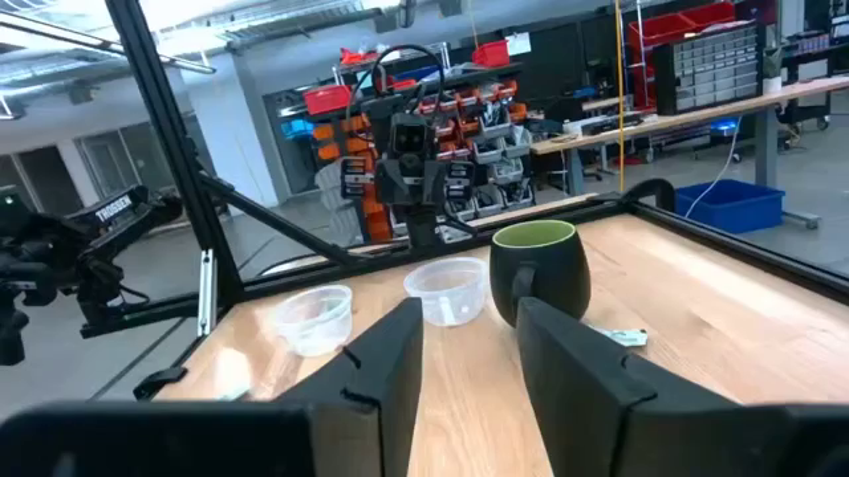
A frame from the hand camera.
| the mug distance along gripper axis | 9.9 inches. |
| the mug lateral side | Right. |
